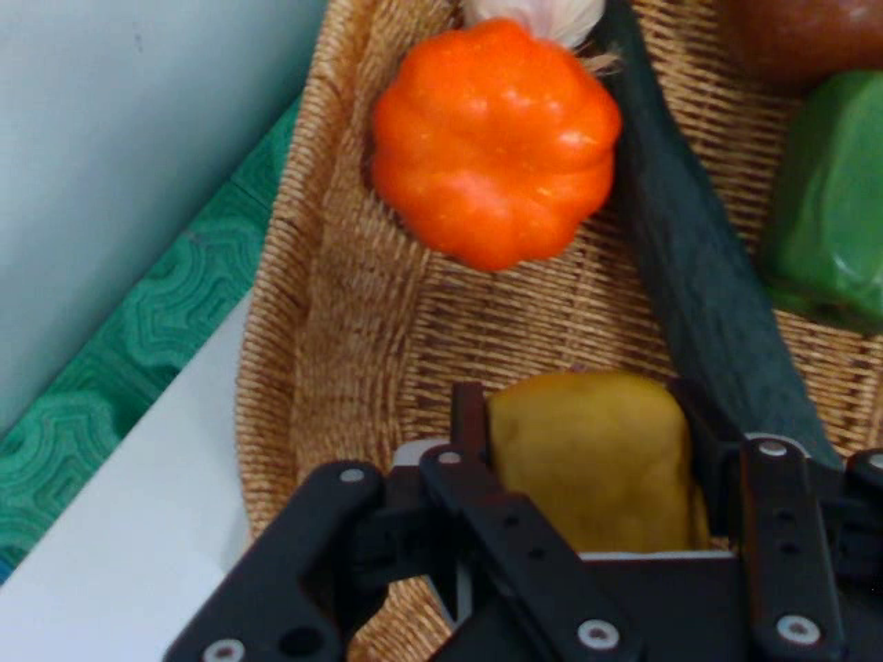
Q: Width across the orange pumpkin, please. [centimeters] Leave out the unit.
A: 8.3
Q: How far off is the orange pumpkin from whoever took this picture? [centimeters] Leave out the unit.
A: 27.6
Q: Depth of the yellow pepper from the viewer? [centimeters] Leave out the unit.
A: 16.5
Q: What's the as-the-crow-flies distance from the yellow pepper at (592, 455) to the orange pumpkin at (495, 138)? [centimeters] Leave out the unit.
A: 14.3
